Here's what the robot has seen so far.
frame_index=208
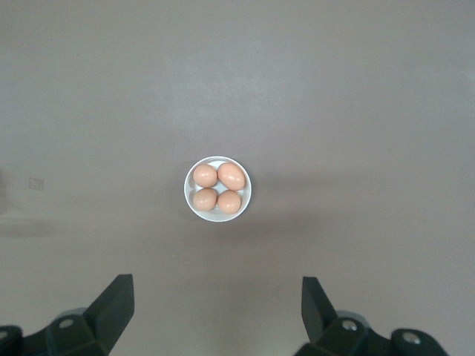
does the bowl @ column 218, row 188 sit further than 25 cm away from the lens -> yes
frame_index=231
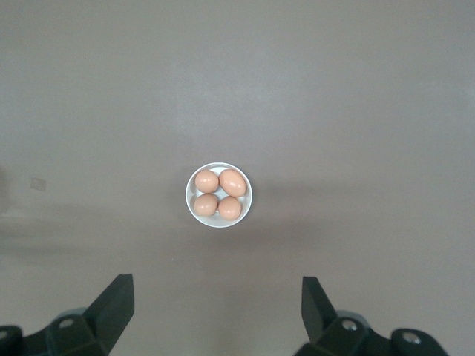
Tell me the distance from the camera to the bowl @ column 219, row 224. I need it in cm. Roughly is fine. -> 53 cm
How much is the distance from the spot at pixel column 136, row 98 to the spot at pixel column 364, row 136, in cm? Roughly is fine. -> 44 cm
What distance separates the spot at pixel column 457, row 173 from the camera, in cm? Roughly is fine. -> 55 cm
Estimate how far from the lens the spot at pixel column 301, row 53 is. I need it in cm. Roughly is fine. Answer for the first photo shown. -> 51 cm
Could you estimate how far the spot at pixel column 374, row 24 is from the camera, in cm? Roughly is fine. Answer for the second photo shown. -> 51 cm
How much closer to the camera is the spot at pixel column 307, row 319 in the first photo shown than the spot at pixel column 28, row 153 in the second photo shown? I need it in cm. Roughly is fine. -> 42 cm
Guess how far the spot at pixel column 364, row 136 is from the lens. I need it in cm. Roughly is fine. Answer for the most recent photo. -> 54 cm
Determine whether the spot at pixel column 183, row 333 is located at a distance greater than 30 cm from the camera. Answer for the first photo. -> yes
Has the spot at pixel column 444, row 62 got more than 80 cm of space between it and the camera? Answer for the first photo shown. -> no
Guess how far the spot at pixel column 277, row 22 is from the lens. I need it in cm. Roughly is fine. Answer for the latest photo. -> 51 cm
